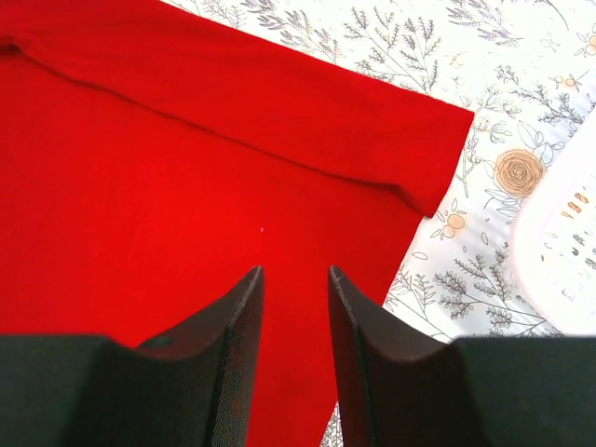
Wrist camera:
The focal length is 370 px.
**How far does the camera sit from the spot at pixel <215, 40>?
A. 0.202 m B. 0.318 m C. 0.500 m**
B

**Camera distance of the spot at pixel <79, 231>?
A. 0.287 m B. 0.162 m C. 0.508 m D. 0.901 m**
A

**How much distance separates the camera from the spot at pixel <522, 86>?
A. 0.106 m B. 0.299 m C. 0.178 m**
B

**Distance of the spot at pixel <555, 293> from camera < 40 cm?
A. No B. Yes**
B

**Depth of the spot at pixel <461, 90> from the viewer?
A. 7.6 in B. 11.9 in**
B

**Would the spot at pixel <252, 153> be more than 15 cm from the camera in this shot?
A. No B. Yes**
B

